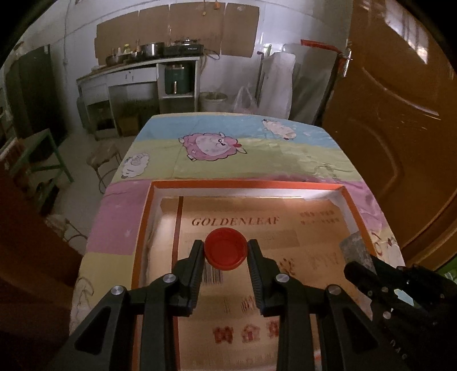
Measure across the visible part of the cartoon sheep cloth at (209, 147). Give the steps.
True span ≈ 11.1 cm
Edge pixels: (184, 147), (240, 147)
Apparent span = 240 − 184 = 56 px
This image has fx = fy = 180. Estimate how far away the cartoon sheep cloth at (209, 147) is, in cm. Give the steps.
Distance = focal length × true span ÷ apparent span = 180 × 11.1 ÷ 56 = 35.7 cm
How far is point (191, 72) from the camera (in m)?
1.190
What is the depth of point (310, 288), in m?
0.071
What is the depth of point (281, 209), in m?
0.240
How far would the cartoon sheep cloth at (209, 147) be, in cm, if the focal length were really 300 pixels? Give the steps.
Distance = focal length × true span ÷ apparent span = 300 × 11.1 ÷ 56 = 59.5 cm
